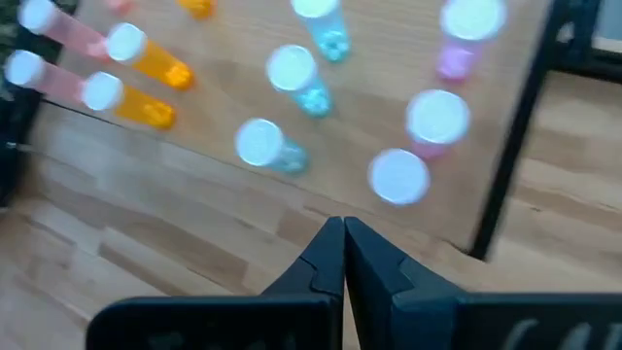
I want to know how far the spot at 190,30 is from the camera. Somewhere near 275 mm.
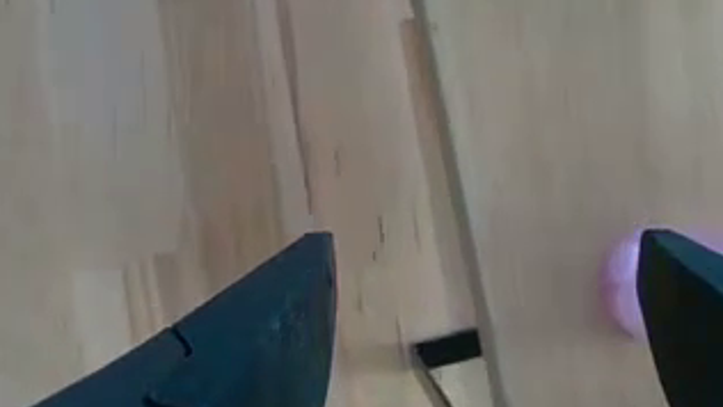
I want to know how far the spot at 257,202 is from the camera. Somewhere near 290 mm.
